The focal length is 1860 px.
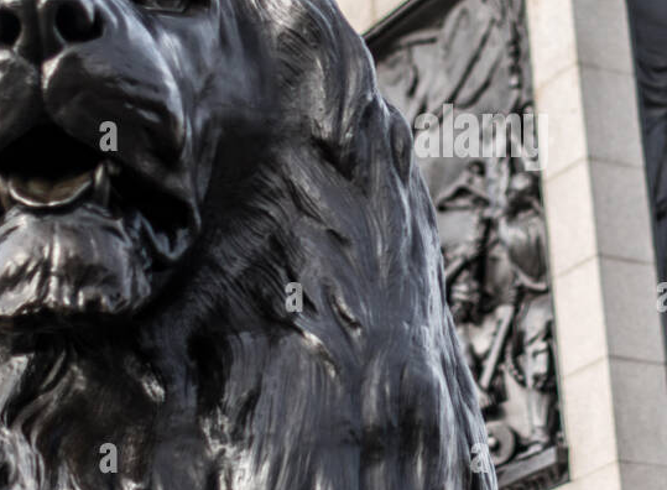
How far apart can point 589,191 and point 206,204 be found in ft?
17.9

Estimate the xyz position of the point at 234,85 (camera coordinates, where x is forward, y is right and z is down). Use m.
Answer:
(2.06, -0.11, -0.18)

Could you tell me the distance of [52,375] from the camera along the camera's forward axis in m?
1.97

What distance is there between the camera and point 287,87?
212cm

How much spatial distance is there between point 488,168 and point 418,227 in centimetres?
575

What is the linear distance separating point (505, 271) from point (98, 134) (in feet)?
19.2

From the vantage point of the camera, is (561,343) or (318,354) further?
(561,343)

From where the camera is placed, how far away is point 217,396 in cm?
200

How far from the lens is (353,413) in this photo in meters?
2.00

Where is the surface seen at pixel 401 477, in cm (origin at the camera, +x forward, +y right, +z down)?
(201, 7, 25)

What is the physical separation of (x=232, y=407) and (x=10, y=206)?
312 mm

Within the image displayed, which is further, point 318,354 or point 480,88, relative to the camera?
point 480,88

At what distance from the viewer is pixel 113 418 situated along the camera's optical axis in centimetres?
196

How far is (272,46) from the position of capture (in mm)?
2124

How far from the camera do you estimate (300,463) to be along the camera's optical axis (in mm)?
1952

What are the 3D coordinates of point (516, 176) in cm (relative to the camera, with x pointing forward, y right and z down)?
(771, 76, -29)

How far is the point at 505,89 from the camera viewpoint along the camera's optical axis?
7.86 m

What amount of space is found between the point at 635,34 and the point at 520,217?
3.16ft

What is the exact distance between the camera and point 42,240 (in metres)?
1.85

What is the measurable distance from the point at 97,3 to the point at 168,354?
14.7 inches

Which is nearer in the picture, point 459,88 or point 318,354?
point 318,354
